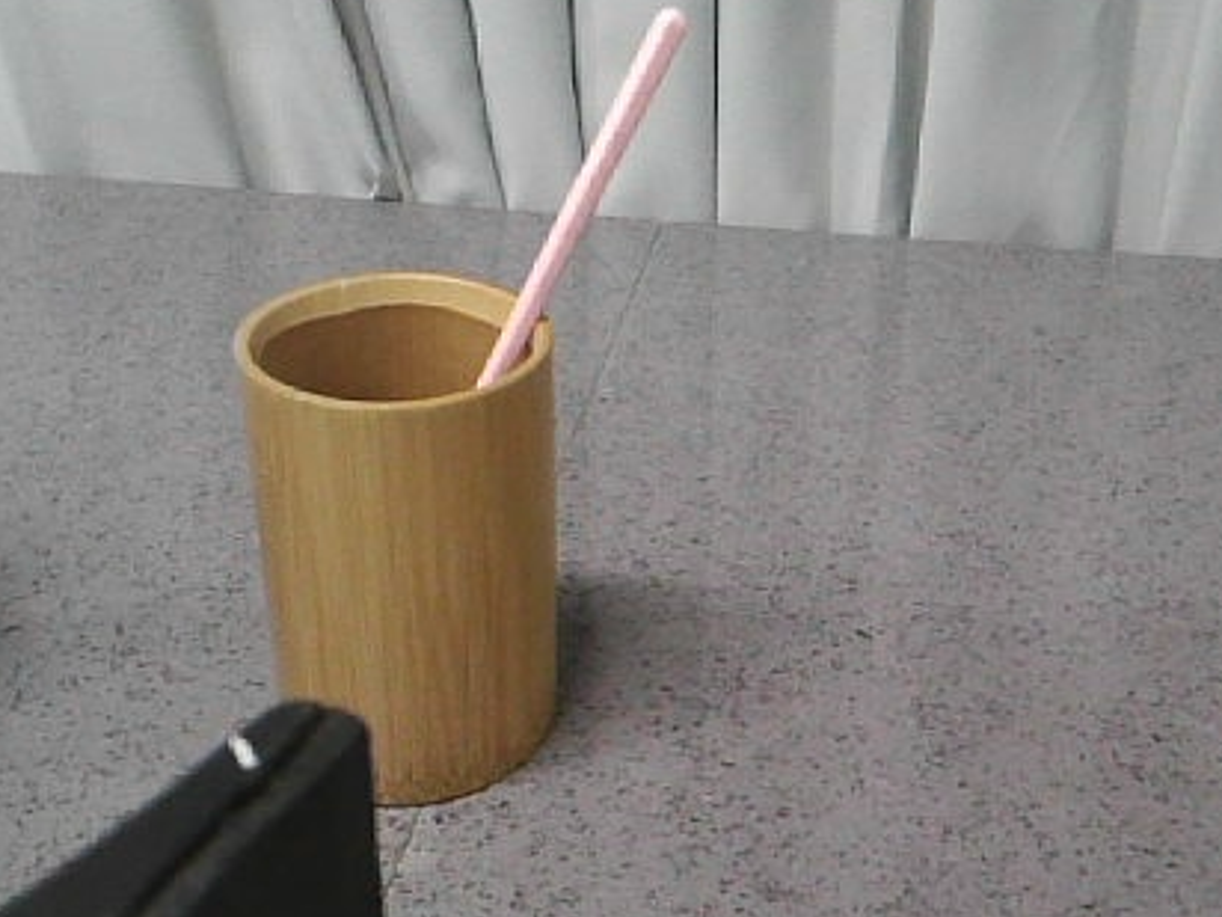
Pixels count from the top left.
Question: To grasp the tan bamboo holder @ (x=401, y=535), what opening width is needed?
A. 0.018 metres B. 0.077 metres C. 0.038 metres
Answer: B

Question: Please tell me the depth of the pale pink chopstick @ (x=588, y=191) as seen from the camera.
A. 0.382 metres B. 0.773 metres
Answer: A

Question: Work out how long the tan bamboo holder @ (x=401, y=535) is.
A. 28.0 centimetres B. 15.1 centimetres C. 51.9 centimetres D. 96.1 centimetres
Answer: B

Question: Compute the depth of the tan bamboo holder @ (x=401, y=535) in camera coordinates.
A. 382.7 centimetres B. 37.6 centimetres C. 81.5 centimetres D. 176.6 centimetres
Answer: B

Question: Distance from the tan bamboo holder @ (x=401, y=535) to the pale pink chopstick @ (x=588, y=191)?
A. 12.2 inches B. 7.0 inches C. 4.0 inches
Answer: C

